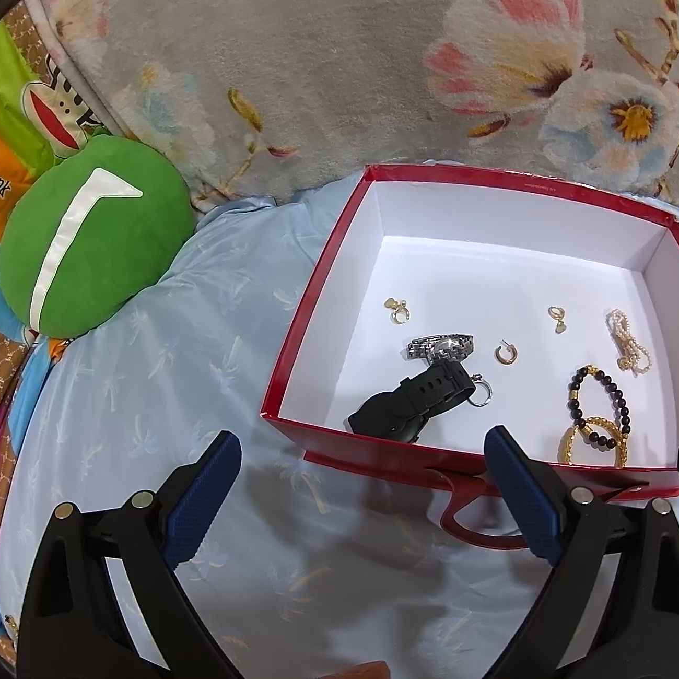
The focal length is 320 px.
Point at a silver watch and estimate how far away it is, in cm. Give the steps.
Position in the image: (454, 347)
Endpoints: (407, 352), (473, 346)
Size in pixels = √((473 - 407)² + (352 - 346)²) = 66 px
True size ≈ 5.4 cm
Distance = focal length × true size / size in pixels = 320 × 5.4 / 66 = 26.2 cm
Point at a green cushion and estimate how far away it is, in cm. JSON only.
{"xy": [126, 241], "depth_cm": 35.8}
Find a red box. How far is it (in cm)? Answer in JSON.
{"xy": [480, 250], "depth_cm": 30.6}
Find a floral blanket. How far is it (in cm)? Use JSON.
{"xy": [259, 95], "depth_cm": 28.2}
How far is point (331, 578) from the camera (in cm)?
16.9
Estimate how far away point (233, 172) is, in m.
0.397
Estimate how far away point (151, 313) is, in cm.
35.2
